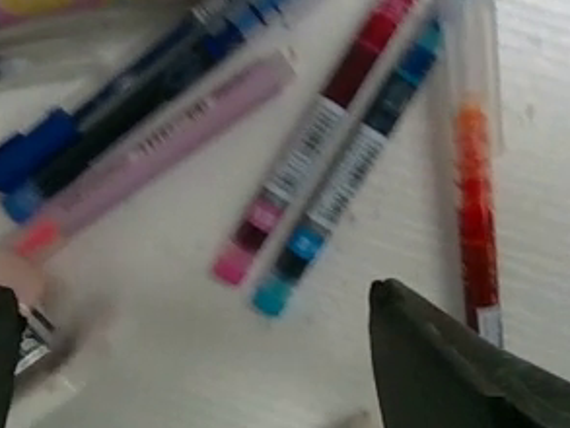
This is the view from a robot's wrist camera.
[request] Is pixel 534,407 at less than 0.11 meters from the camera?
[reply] yes
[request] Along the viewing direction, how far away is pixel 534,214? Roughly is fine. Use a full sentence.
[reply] The camera is separated from pixel 534,214 by 22 centimeters.
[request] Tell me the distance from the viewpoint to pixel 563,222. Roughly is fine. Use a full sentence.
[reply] Pixel 563,222 sits 22 centimeters from the camera.
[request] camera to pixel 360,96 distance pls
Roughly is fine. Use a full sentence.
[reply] The depth of pixel 360,96 is 22 centimeters.
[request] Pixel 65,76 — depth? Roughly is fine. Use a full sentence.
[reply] The depth of pixel 65,76 is 22 centimeters.
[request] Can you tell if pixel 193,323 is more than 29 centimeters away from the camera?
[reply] no
